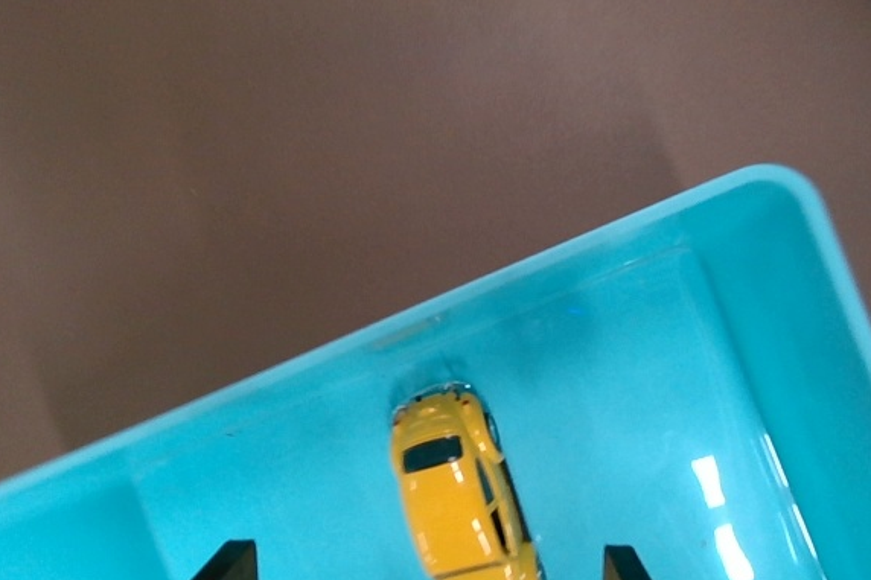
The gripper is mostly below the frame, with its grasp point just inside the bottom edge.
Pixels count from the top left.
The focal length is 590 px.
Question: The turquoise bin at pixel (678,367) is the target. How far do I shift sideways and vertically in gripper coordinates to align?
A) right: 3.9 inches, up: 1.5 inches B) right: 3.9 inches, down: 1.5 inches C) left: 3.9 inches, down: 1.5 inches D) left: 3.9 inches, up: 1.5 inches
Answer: A) right: 3.9 inches, up: 1.5 inches

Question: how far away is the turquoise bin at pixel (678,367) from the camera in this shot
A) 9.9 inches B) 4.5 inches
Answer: A) 9.9 inches

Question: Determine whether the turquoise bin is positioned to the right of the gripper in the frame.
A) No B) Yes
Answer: B) Yes

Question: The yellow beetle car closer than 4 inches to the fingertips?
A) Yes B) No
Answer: A) Yes

